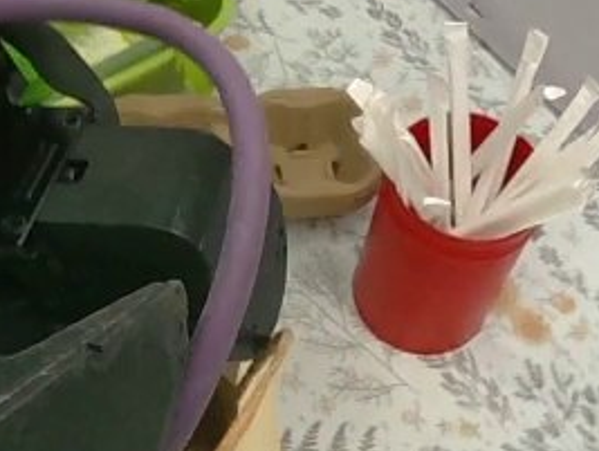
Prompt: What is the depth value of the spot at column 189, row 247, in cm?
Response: 23.2 centimetres, roughly.

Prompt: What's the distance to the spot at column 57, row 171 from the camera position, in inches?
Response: 9.9 inches or so.

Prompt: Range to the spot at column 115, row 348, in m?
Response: 0.122 metres from the camera.

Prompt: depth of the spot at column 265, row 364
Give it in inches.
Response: Approximately 10.6 inches.

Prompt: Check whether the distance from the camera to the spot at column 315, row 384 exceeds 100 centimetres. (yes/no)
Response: No

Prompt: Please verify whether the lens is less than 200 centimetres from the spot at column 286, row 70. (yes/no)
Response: Yes

